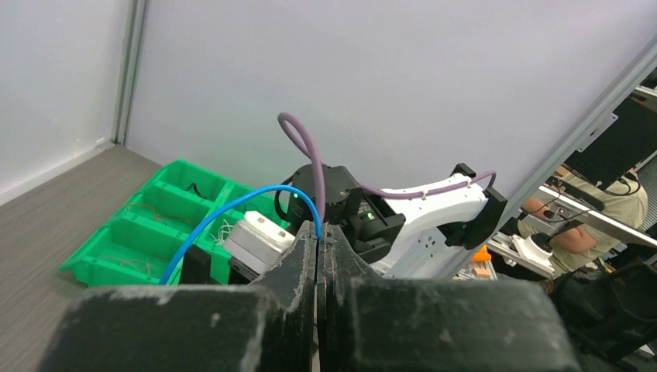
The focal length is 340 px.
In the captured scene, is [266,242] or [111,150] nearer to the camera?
[266,242]

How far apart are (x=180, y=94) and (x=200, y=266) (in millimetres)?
724

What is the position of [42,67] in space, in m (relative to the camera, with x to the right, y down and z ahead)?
(-0.537, -0.225, 0.623)

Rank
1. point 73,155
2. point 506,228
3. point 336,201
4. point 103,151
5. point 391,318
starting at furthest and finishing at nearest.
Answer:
1. point 506,228
2. point 103,151
3. point 73,155
4. point 336,201
5. point 391,318

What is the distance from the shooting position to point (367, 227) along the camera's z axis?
37.9 centimetres

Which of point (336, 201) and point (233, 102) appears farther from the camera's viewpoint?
point (233, 102)

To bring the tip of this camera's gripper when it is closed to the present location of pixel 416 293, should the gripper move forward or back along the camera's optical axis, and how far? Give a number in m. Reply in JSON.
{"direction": "back", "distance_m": 0.116}

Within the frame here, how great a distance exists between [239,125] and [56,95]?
38.5 cm

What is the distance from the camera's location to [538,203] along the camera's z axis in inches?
38.67

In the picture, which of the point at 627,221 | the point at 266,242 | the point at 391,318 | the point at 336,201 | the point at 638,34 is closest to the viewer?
the point at 391,318

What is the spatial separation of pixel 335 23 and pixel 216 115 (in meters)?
0.386

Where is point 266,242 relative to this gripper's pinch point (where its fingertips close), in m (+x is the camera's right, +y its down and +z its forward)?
(-0.042, 0.022, 0.090)

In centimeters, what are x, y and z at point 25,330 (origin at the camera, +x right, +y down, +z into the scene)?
(-45.7, 21.7, 50.1)

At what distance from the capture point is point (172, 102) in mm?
883

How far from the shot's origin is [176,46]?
81.1 cm

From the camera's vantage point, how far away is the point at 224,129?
2.950ft

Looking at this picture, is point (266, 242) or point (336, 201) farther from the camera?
point (336, 201)

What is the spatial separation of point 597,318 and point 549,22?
2.249 meters

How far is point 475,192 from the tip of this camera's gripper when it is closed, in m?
0.405

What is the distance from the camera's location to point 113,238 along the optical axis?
661mm

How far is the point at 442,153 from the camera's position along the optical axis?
84.1cm

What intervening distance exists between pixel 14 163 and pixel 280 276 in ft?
2.777

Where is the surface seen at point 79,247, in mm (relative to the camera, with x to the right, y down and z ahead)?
(-479, 117, 637)

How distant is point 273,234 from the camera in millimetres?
245

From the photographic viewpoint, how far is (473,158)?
0.833 meters

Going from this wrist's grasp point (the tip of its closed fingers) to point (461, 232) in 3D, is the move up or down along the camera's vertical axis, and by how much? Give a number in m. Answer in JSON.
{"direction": "down", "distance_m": 0.055}

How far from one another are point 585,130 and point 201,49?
91.1cm
